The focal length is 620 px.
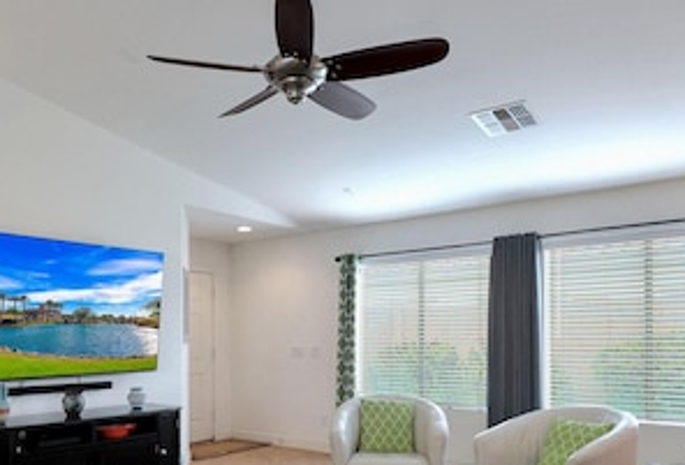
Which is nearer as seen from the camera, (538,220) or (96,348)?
(96,348)

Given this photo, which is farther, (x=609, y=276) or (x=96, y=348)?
(x=609, y=276)

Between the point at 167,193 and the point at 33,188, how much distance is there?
3.66 ft

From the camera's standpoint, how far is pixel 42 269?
3898 millimetres

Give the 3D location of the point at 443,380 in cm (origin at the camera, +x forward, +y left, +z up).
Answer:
(584, -92, -142)

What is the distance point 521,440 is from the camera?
3.73 metres

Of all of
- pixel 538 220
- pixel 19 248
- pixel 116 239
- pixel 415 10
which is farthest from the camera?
pixel 538 220

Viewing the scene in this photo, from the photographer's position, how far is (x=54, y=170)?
4165 mm

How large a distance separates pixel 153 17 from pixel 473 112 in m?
1.89

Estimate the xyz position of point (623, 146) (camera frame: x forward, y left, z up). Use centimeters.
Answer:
(435, -175, 49)

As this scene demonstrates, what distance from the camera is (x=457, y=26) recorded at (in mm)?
3180

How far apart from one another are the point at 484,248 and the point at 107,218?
10.5 ft

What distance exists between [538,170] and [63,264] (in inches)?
134

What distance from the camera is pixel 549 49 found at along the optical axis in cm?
332

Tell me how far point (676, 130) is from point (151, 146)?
3.46 metres

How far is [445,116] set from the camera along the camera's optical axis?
4.02m

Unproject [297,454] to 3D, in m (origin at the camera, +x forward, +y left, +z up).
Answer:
(6.09, 0.47, -2.30)

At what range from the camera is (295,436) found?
6463mm

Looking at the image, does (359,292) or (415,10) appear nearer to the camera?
(415,10)

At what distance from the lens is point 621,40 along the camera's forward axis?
3.23 meters

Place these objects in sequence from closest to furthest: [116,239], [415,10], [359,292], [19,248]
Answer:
[415,10], [19,248], [116,239], [359,292]

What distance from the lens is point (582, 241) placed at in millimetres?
5202

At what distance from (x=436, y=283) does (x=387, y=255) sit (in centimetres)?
55
